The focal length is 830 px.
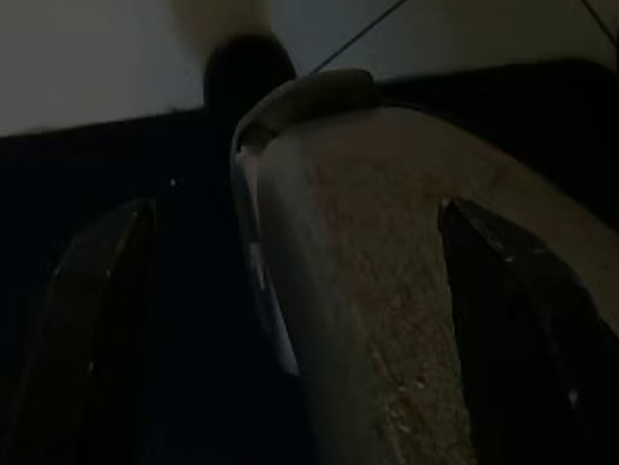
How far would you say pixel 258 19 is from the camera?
22.21 inches

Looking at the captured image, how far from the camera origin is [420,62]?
586 millimetres

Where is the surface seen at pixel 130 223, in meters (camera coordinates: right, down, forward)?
(-0.021, -0.001, 0.097)

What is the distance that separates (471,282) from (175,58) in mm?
493

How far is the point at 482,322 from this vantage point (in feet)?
0.328

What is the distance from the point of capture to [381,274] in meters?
0.142

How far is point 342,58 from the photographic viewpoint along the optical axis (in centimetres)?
57.8

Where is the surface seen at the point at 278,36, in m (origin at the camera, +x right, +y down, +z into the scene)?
(-0.021, -0.138, 0.569)

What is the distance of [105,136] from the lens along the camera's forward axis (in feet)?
1.834

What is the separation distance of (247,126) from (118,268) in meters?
0.201

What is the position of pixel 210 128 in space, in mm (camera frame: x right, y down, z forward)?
(-68, -71, 563)

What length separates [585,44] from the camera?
595 mm

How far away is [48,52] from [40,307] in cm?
51.5

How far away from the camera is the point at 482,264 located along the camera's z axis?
3.95 inches

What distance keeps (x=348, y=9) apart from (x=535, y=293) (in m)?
0.508

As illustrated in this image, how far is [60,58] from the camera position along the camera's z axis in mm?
559
